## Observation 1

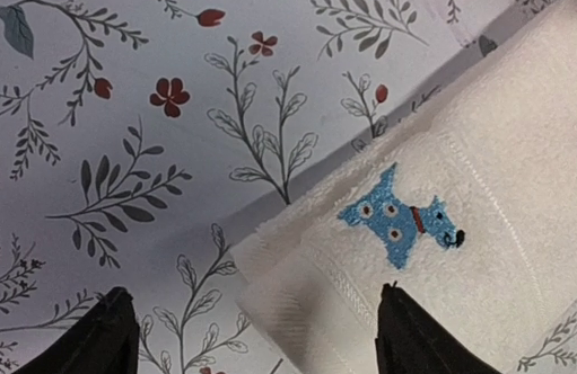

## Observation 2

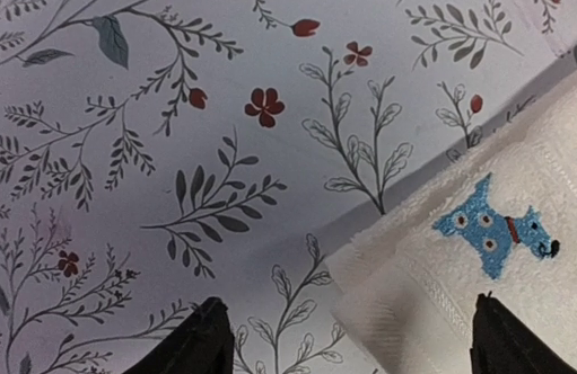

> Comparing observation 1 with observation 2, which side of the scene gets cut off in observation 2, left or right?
right
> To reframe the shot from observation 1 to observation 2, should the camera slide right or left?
left
